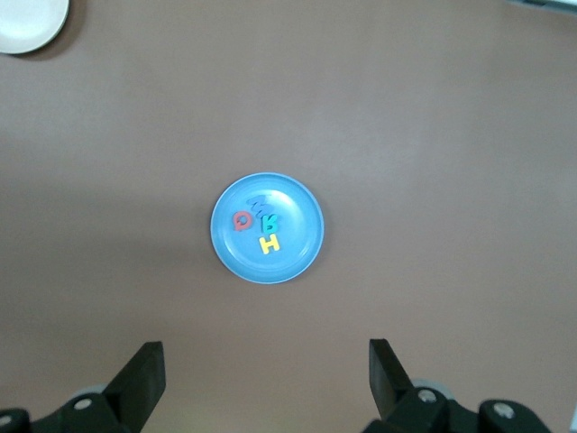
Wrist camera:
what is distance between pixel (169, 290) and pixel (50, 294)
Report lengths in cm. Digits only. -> 22.3
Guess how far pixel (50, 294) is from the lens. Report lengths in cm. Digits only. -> 64.4
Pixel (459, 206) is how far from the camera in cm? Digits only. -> 63.7
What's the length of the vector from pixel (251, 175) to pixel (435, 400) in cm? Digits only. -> 52.6
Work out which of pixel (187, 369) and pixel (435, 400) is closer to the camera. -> pixel (435, 400)
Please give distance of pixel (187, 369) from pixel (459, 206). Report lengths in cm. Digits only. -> 59.4
